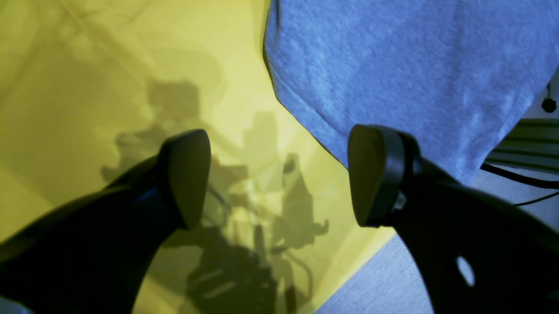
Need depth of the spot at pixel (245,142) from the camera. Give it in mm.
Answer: Its depth is about 242 millimetres.
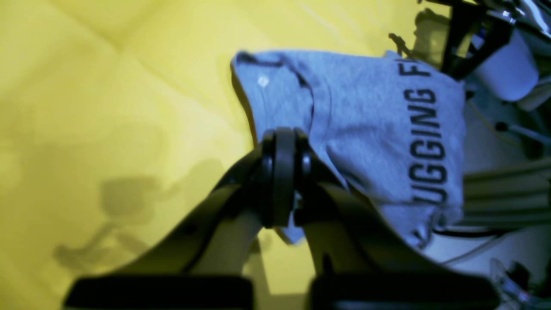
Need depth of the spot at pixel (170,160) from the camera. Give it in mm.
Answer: Its depth is about 233 millimetres.
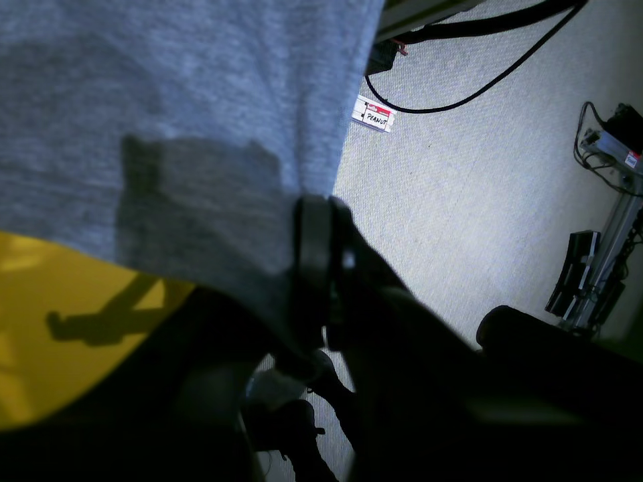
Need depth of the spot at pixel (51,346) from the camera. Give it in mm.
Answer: Its depth is about 172 millimetres.
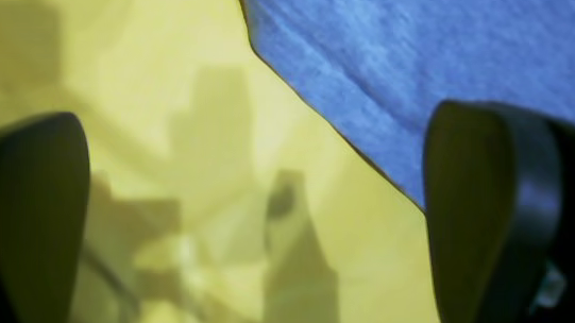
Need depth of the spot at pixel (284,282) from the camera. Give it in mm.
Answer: Its depth is about 255 millimetres.
